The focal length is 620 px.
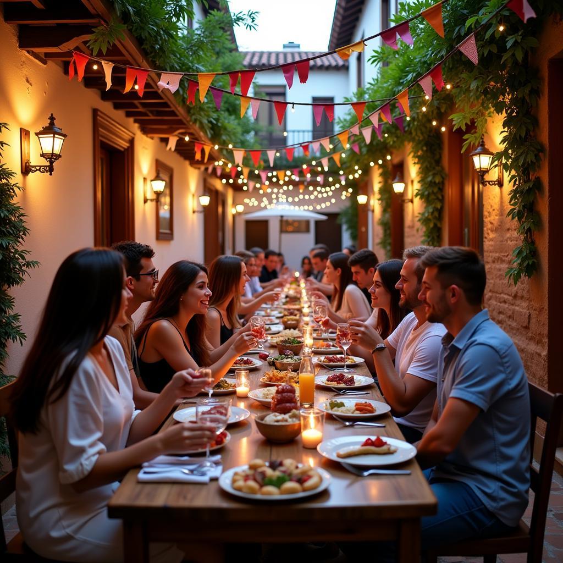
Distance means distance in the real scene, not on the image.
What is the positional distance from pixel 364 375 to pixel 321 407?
912mm

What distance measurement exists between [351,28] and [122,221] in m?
12.7

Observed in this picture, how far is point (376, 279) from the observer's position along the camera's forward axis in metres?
4.07

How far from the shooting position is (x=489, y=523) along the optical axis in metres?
2.14

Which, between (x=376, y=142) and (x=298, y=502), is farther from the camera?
(x=376, y=142)

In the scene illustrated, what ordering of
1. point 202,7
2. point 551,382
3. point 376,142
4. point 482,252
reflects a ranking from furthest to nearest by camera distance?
point 202,7 → point 376,142 → point 482,252 → point 551,382

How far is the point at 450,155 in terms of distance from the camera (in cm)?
783

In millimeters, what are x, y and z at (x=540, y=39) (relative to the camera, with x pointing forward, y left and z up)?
(4586, -1923, 1797)

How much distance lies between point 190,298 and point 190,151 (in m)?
7.53

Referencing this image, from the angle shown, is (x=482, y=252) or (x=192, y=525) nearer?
(x=192, y=525)

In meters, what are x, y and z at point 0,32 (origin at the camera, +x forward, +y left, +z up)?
(4.16, 1.90, 1.68)

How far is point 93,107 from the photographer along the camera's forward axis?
6.11 m

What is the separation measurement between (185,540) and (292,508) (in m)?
0.33

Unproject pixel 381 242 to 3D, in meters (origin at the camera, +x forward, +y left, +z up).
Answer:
(11.96, -1.94, 0.75)

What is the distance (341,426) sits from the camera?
2.44m

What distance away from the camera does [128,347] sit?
2986mm

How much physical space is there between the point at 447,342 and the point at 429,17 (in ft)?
7.35

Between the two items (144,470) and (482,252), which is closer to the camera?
(144,470)

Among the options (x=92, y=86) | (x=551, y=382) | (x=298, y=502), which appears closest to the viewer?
(x=298, y=502)

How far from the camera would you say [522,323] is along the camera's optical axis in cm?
518

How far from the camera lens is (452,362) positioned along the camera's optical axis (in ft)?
7.70

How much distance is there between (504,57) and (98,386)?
154 inches

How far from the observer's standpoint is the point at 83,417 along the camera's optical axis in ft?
6.06
